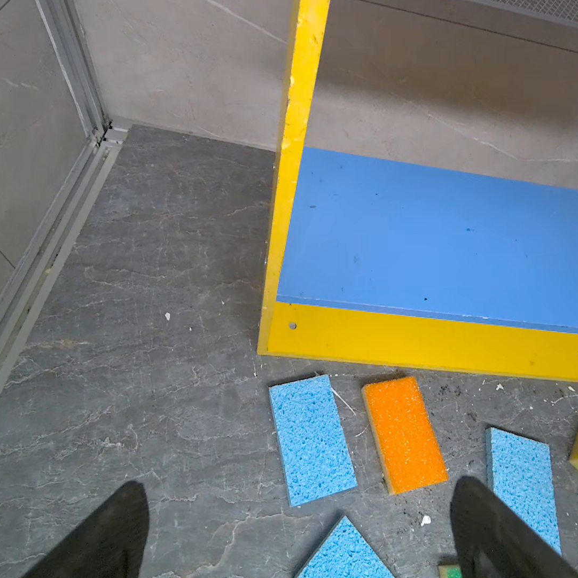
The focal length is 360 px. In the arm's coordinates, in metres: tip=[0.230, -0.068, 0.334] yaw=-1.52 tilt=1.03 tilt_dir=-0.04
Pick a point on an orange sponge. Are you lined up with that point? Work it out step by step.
Orange sponge: pixel (404, 434)
Spot straight below the gripper: (250, 530)
Gap right in the image: about 0.172 m
Gap up in the image: about 0.087 m
Image right, in the arm's axes = (cos(yaw), sin(yaw)) = (cos(-1.52), sin(-1.52)) = (0.051, -0.999)
Image up, in the arm's axes = (-sin(yaw), cos(yaw)) = (0.999, 0.051)
Move = gap right * image right + gap up * image up = 0.172 * (0.051, -0.999) + 0.087 * (0.999, 0.051) = (0.096, -0.167) m
Goal = tip + move = (0.230, -0.068) + (0.096, -0.167) = (0.326, -0.235) m
Length of the move = sqrt(0.096^2 + (-0.167)^2) = 0.193 m
Lined up (within 0.02 m)? 0.193 >= 0.02, so no
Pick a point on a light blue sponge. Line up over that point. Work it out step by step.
Light blue sponge: pixel (517, 457)
Spot straight below the gripper: (250, 530)
Gap right in the image: about 0.316 m
Gap up in the image: about 0.068 m
Image right, in the arm's axes = (cos(yaw), sin(yaw)) = (cos(-1.52), sin(-1.52)) = (0.051, -0.999)
Image up, in the arm's axes = (-sin(yaw), cos(yaw)) = (0.999, 0.051)
Move = gap right * image right + gap up * image up = 0.316 * (0.051, -0.999) + 0.068 * (0.999, 0.051) = (0.084, -0.312) m
Goal = tip + move = (0.230, -0.068) + (0.084, -0.312) = (0.314, -0.380) m
Length of the move = sqrt(0.084^2 + (-0.312)^2) = 0.323 m
Lined up before the move (within 0.02 m)? 0.323 >= 0.02, so no
